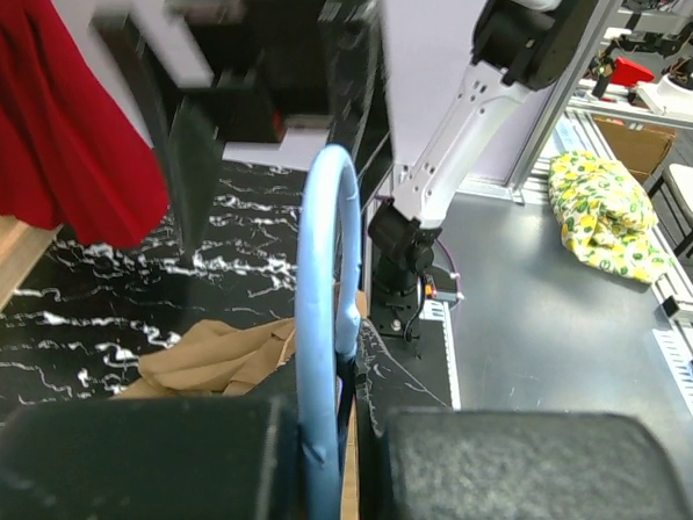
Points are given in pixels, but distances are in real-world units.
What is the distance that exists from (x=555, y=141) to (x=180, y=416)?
3.912ft

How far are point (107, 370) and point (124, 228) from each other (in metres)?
0.17

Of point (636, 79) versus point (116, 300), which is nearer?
point (116, 300)

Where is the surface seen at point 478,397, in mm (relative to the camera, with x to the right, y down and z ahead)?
(173, 180, 583)

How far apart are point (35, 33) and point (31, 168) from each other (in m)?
0.19

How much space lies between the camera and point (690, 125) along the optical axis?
120.9 centimetres

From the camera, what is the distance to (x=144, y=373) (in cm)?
52.5

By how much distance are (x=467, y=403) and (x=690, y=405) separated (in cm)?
73.3

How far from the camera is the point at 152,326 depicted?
0.59 meters

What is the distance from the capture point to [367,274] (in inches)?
27.01

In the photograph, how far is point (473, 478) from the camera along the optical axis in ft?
0.13

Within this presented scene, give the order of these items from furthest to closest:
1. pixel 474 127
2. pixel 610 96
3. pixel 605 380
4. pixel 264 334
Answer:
pixel 610 96
pixel 605 380
pixel 264 334
pixel 474 127

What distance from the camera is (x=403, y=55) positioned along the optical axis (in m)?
0.76

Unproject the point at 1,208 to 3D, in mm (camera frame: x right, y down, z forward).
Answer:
(-484, -72, 638)

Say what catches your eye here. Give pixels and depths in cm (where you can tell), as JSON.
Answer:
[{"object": "blue wire", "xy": [327, 332]}, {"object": "skirt", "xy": [215, 355], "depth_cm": 54.3}]

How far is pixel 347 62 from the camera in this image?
19.4cm

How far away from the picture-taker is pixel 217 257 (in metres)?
0.69

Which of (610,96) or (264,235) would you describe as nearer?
(264,235)
